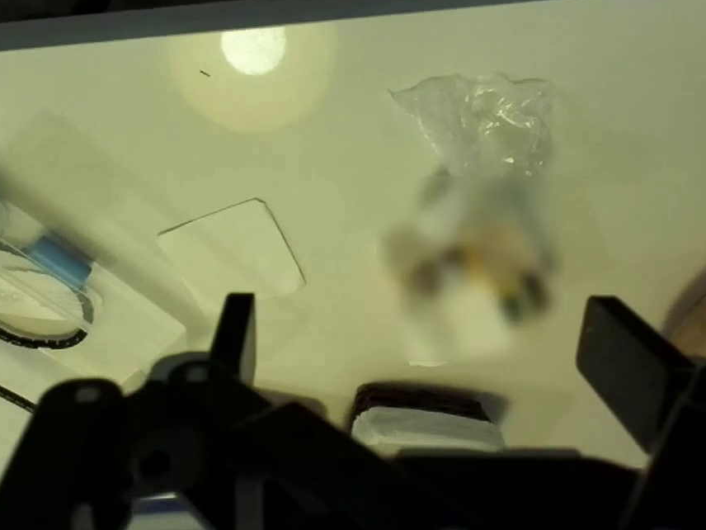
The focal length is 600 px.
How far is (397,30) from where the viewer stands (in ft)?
1.690

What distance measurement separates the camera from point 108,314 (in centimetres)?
66.6

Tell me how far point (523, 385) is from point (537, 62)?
0.411 metres

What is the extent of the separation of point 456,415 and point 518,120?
1.198 feet

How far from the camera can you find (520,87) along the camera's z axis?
0.552 metres

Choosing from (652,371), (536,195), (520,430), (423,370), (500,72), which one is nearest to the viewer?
(652,371)

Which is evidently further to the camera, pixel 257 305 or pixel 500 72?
pixel 257 305

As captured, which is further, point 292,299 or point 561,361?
point 561,361

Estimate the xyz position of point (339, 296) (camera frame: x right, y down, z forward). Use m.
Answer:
(-0.016, 0.036, 0.679)

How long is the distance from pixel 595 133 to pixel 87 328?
0.563 metres

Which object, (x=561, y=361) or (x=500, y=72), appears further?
(x=561, y=361)

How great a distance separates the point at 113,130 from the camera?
1.792 feet

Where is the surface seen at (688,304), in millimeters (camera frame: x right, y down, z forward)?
(375, 44, 718)

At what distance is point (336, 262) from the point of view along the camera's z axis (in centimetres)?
65.2

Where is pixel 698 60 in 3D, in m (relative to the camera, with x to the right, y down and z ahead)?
(0.299, -0.178, 0.552)

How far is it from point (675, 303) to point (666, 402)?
25.82 inches

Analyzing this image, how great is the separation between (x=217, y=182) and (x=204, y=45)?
133 mm

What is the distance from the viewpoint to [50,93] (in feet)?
1.712

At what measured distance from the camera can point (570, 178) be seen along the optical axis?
2.011 ft

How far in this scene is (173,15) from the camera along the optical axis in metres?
0.516

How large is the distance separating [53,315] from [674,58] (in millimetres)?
666

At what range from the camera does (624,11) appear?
0.521 m

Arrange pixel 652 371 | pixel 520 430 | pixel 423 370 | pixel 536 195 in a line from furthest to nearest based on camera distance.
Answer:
1. pixel 520 430
2. pixel 423 370
3. pixel 536 195
4. pixel 652 371
